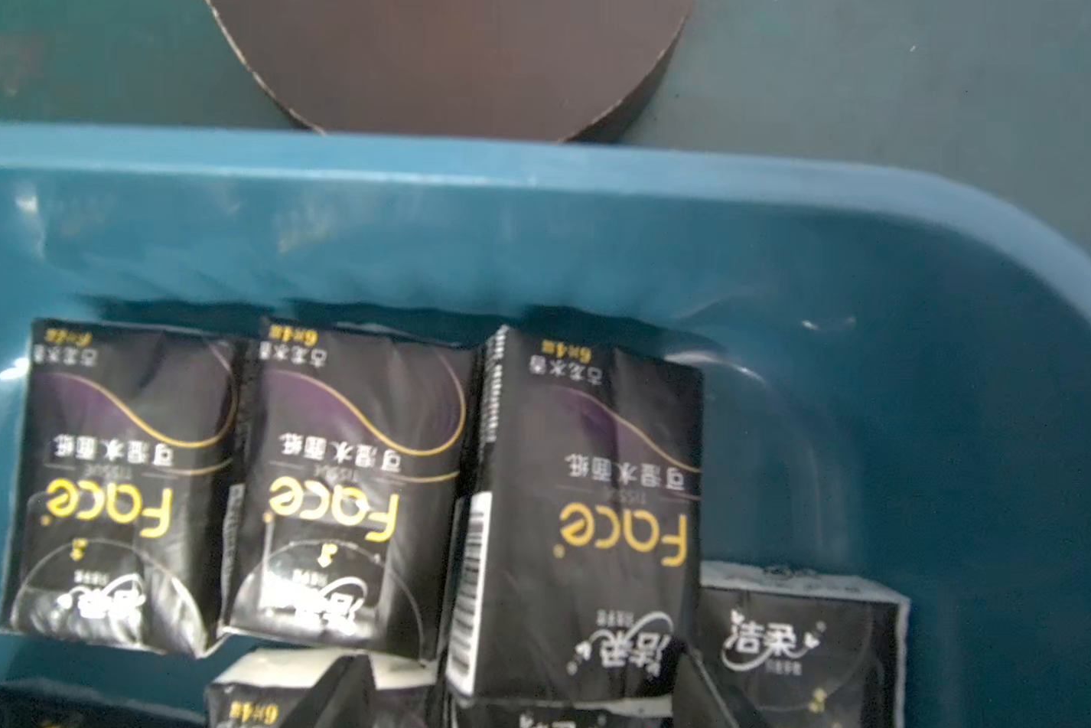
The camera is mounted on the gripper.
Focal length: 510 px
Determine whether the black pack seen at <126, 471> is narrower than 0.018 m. No
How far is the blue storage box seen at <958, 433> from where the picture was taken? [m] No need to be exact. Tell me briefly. 0.10 m from the camera.
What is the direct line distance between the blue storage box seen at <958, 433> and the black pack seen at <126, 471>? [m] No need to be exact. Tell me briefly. It comes to 0.16 m.
